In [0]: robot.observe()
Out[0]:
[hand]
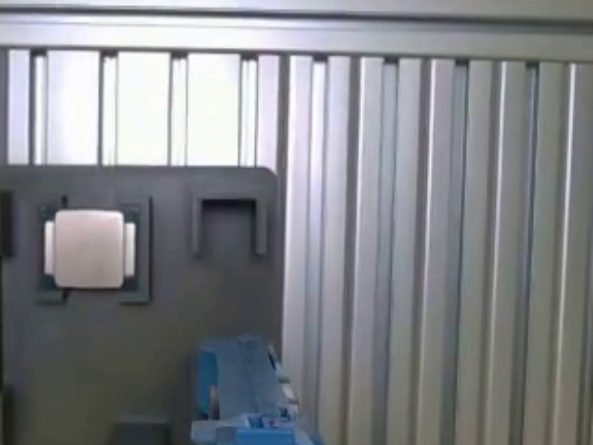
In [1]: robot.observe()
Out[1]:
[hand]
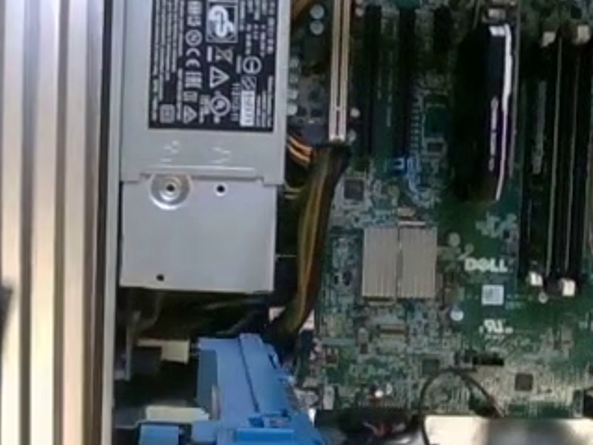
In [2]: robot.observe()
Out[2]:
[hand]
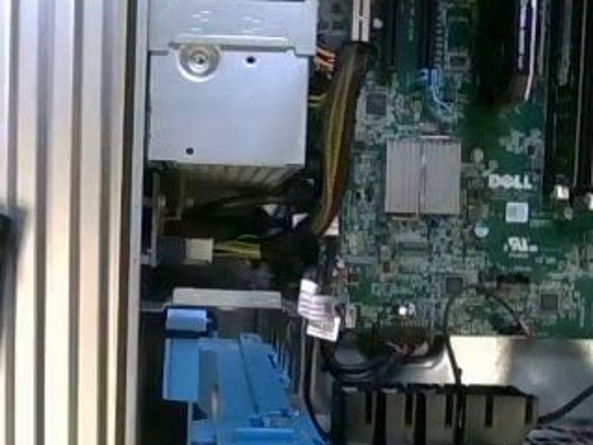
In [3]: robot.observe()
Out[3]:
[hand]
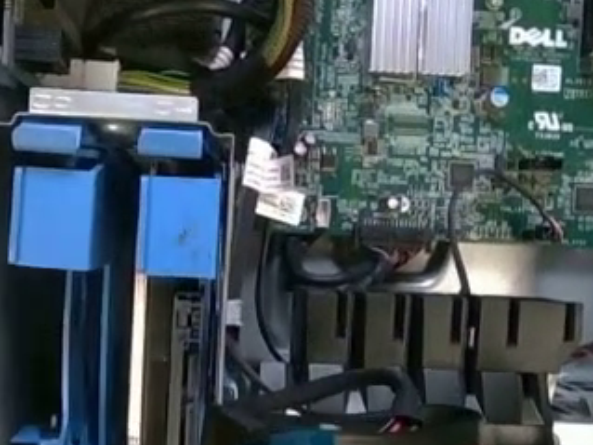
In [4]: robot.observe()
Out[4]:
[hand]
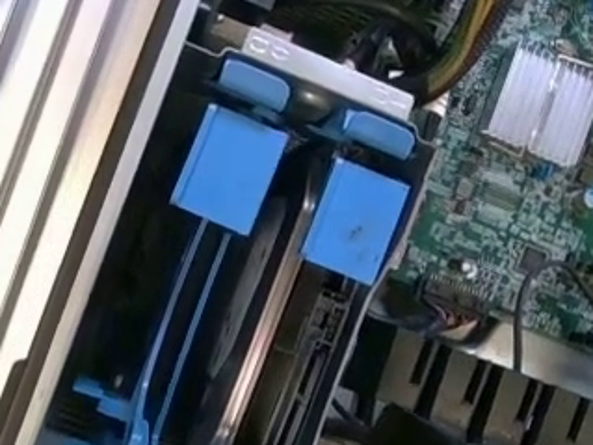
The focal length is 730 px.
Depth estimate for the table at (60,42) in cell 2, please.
The table at (60,42) in cell 2 sits about 45.4 cm away.

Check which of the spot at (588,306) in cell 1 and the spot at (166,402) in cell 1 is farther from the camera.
The spot at (588,306) in cell 1, I'd say.

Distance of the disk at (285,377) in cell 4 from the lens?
I'd estimate 18.6 cm.

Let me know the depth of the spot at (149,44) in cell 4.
The camera is 16.3 cm from the spot at (149,44) in cell 4.

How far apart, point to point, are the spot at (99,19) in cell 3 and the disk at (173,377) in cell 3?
Approximately 14.3 cm.

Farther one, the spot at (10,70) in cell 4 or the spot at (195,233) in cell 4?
The spot at (10,70) in cell 4 is further.

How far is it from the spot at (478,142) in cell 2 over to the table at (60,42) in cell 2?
Looks like 26.5 cm.

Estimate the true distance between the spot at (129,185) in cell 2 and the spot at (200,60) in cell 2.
About 5.7 cm.

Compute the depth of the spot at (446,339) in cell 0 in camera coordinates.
It's roughly 42.6 cm from the lens.

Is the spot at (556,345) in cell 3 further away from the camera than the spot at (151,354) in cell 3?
Yes.

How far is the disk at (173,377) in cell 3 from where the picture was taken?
That's 19.8 cm.

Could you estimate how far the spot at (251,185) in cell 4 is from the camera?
It's 17.9 cm away.

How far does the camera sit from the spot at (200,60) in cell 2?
Around 29.4 cm.

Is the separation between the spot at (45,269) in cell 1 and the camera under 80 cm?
Yes.

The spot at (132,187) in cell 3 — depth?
22.8 cm from the camera.

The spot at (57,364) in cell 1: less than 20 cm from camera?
No.

